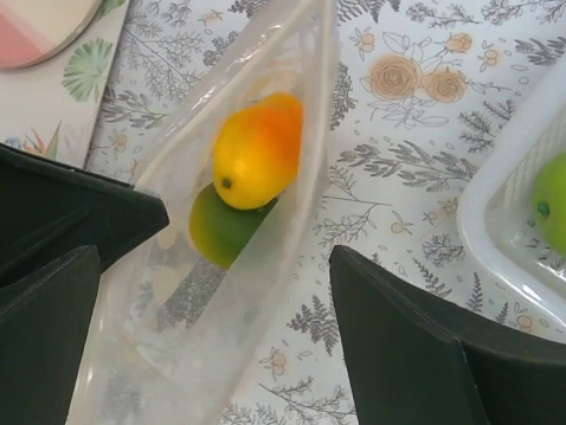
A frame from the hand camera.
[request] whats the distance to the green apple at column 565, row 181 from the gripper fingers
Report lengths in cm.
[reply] 24.9 centimeters
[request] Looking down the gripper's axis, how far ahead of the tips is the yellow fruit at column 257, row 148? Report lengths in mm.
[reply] 137 millimeters
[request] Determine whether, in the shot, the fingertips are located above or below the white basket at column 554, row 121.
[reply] below
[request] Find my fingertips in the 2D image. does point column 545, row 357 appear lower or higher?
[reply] lower
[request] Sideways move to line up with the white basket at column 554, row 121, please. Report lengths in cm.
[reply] 19.2 centimeters to the right
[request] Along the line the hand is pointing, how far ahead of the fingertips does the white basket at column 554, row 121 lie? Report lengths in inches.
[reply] 4.8 inches
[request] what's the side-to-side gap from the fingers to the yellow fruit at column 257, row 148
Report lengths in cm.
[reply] 2.7 centimeters to the right
